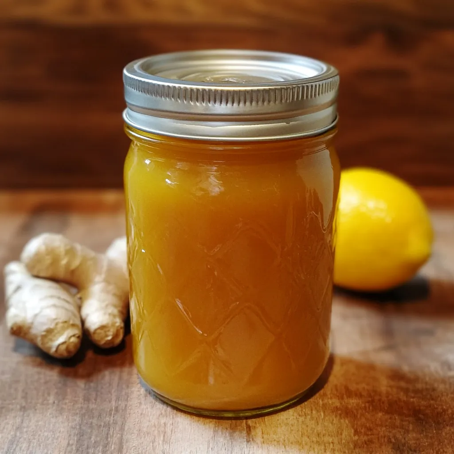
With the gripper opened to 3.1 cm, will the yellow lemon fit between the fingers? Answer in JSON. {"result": false}
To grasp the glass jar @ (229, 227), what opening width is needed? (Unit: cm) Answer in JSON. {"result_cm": 7}
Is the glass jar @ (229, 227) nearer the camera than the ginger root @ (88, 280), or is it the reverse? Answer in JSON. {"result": "glass jar"}
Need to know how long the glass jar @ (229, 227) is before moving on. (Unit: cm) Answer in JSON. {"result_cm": 12}
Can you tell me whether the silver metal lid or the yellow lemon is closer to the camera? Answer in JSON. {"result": "silver metal lid"}
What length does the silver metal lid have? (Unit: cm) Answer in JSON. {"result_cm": 7}
